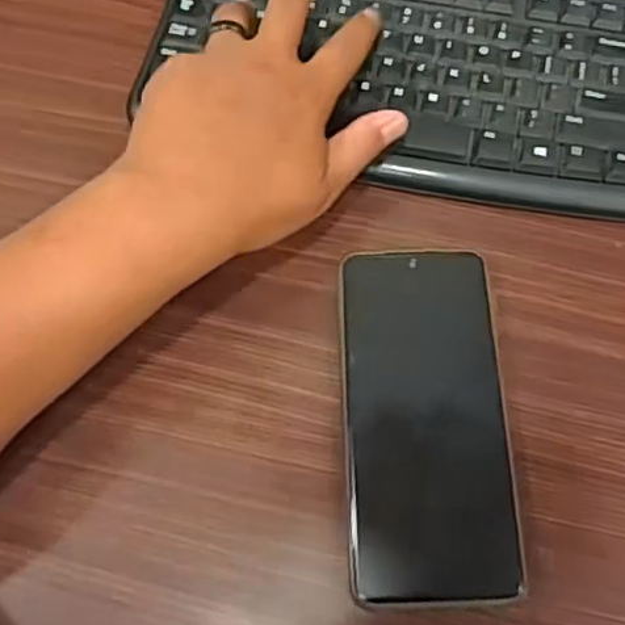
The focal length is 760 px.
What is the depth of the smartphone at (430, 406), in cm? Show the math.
Edges: (423, 251), (437, 605)
Physical size across the view: about 16.9 cm
Size in pixels = sqrt((437 - 423)^2 + (605 - 251)^2) = 354 px
Depth = focal length * physical size / size in pixels = 760 * 16.9 / 354 = 36.3 cm
